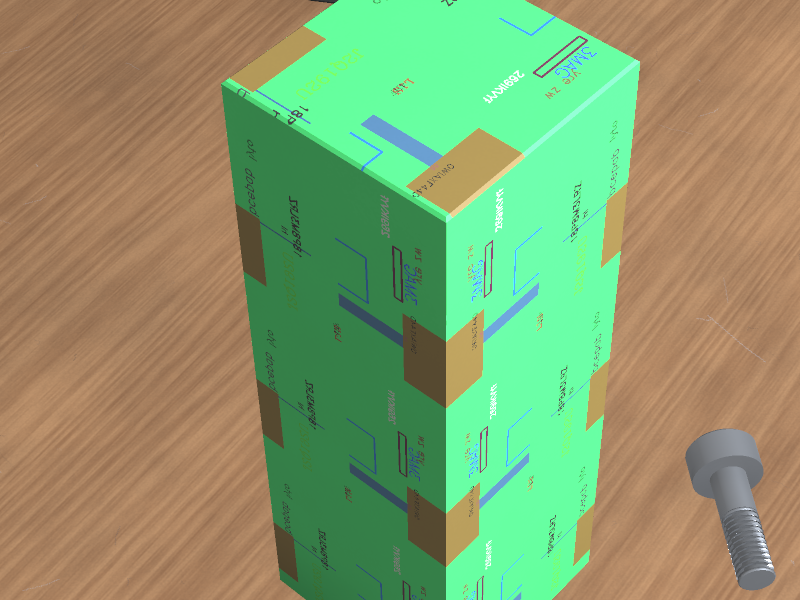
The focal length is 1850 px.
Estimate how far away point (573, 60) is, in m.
0.423
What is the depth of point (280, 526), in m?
0.548
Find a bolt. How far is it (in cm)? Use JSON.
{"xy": [730, 484], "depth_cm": 57.5}
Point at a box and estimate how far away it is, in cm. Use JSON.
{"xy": [432, 291], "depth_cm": 41.1}
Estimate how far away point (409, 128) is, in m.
0.409
